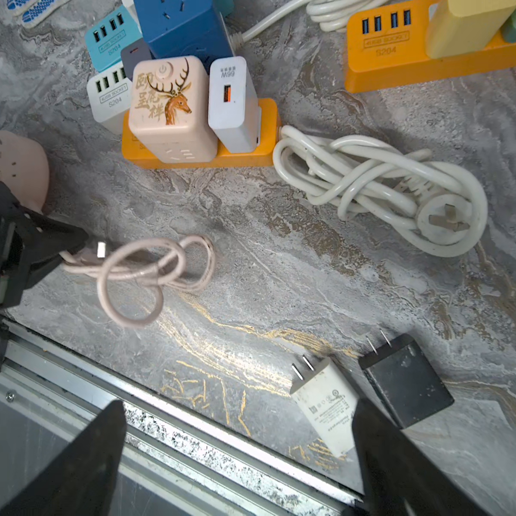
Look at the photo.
Let me know whether the cream cube socket seen at (170, 92) exceeds 0.03 meters in width. True or false?
=> true
Can you estimate how far the orange power strip seen at (388, 59) is from the cream cube socket seen at (170, 92)?
=> 0.181 meters
